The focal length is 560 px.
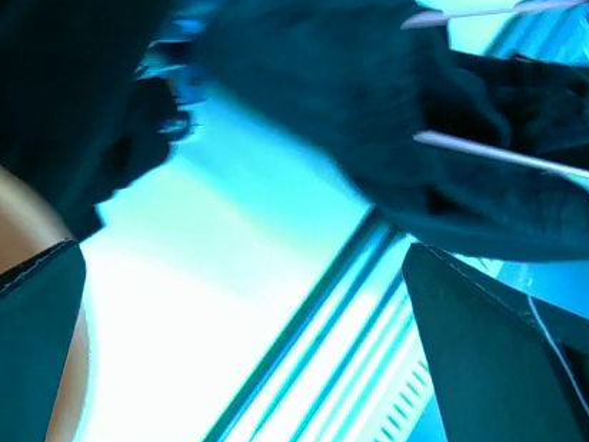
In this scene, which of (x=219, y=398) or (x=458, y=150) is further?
(x=219, y=398)

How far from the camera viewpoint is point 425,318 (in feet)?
0.466

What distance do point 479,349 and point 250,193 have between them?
33.0 centimetres

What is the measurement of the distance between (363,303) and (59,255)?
360 mm

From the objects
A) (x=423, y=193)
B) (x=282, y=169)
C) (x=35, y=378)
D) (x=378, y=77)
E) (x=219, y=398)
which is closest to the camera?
(x=35, y=378)

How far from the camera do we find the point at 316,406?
16.92 inches

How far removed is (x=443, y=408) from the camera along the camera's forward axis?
0.427ft

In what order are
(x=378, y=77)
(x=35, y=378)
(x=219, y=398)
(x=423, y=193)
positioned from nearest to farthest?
(x=35, y=378), (x=378, y=77), (x=423, y=193), (x=219, y=398)

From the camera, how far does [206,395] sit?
1.271 ft

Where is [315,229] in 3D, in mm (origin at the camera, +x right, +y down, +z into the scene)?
(16, 6, 453)

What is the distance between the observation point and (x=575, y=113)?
302mm

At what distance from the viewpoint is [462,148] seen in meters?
0.298

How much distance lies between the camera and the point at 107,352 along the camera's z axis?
1.173 feet

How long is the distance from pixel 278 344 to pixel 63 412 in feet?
0.765

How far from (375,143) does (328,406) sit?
22.7 cm

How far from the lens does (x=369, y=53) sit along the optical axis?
0.274 meters

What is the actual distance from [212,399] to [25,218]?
234 mm

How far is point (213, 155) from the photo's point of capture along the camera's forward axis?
0.416 metres

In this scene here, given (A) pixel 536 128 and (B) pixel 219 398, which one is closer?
(A) pixel 536 128

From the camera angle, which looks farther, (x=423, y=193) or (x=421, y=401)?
(x=421, y=401)

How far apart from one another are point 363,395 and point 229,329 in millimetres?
127

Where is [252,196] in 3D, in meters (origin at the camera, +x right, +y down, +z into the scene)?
(-0.033, -0.019, 0.429)

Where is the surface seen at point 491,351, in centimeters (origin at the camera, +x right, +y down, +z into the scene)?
(3.5, 2.3, 10.4)
